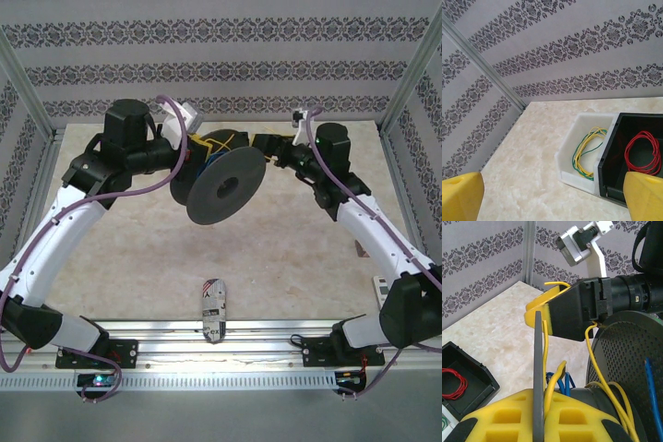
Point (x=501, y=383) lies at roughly 19.8 inches from the camera.
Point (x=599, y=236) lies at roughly 8.3 inches from the camera.
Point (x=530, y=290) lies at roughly 32.3 inches from the camera.
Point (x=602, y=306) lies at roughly 7.8 inches from the camera.
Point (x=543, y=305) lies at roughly 7.4 inches from the camera.
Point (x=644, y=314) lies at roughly 4.8 inches from the camera.
